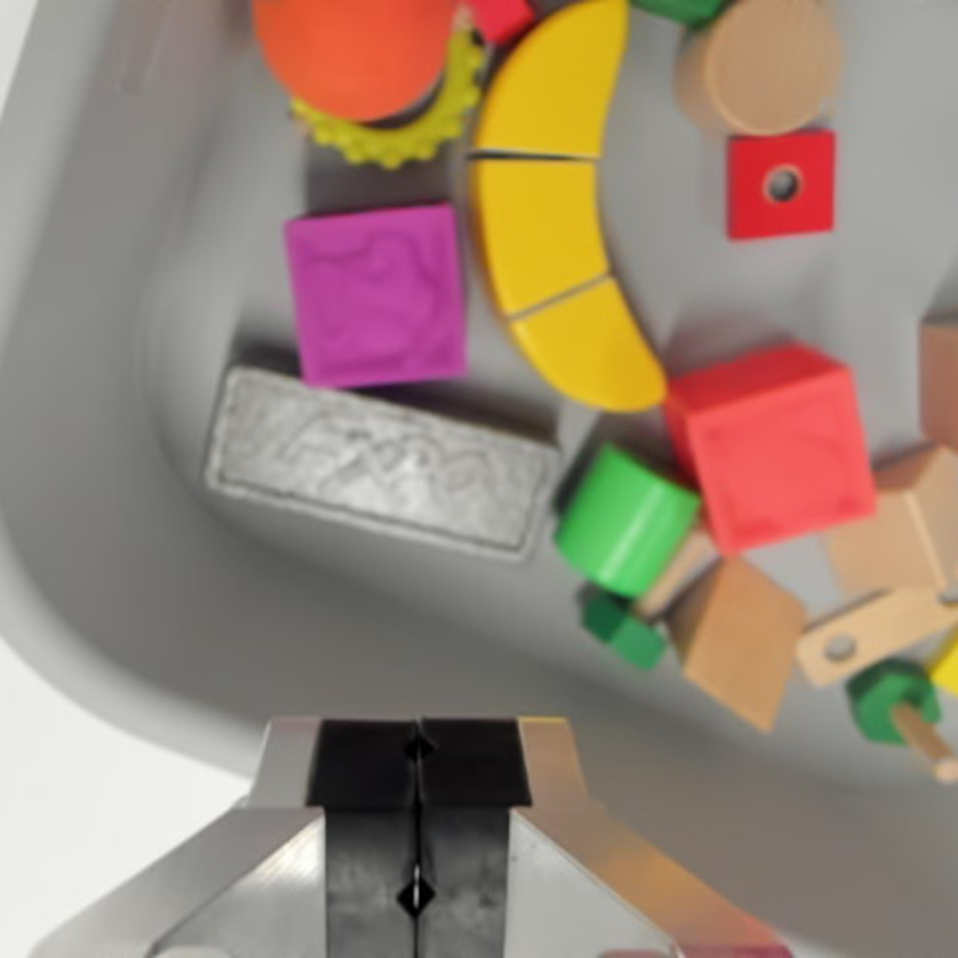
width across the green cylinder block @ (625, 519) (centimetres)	4.1
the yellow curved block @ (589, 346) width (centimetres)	3.9
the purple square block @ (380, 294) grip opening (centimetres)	5.4
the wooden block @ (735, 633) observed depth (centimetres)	40.1
